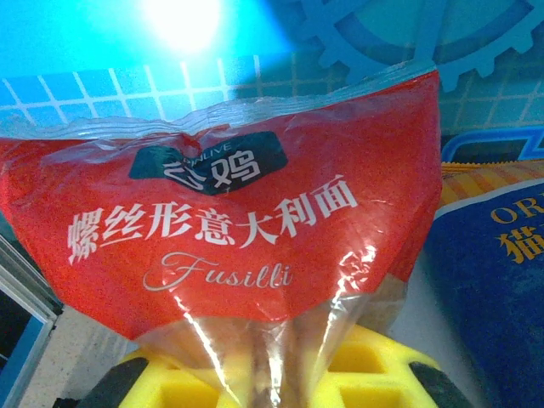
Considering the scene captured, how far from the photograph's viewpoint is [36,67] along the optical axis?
1.087 feet

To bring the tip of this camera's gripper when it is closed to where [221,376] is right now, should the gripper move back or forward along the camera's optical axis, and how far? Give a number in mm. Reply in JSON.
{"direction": "back", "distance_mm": 36}

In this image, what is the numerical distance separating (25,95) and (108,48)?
0.380 ft

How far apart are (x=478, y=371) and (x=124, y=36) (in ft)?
1.217

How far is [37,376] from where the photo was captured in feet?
1.680

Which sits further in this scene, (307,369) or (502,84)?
(502,84)

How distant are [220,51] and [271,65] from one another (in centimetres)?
5.3

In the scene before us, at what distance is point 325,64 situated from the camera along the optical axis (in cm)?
33.6

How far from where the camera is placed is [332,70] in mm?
340

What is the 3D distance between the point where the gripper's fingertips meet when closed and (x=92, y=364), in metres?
0.558

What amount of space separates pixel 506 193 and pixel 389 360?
0.149 meters

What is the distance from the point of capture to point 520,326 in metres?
0.135

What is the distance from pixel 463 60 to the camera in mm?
334

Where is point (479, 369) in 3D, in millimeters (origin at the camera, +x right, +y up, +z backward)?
(93, -74, -146)

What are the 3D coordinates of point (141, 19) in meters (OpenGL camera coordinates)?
(-0.121, 0.171, -0.304)

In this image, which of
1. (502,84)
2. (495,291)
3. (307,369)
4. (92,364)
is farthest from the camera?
(92,364)

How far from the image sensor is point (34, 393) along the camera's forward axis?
495 mm

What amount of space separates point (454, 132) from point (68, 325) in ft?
2.192

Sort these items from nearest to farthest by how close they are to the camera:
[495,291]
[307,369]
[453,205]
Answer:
[307,369]
[495,291]
[453,205]

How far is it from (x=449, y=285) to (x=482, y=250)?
2.4cm

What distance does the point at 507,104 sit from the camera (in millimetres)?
368

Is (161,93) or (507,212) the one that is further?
(161,93)

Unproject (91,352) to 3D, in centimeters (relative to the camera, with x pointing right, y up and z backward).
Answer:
(-29.3, -24.1, -53.2)

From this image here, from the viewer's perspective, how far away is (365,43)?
0.323 m

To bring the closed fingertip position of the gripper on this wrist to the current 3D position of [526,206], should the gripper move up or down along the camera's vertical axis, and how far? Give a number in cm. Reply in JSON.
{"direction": "up", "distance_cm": 3.3}

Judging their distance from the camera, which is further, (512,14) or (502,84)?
(502,84)

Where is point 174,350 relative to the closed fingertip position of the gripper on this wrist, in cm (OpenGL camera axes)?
(-1.9, 0.8, 3.4)
